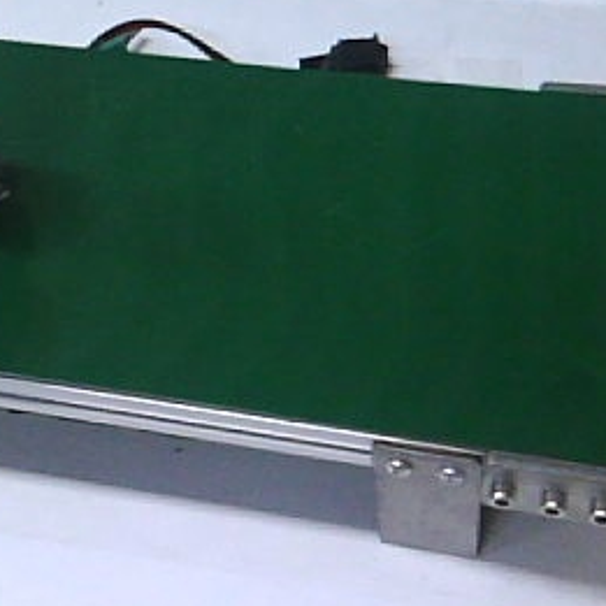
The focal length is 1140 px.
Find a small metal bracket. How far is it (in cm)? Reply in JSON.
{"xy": [426, 484], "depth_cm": 34.7}
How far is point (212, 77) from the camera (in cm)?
42.9
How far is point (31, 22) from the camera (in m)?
0.567
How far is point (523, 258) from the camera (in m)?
0.369
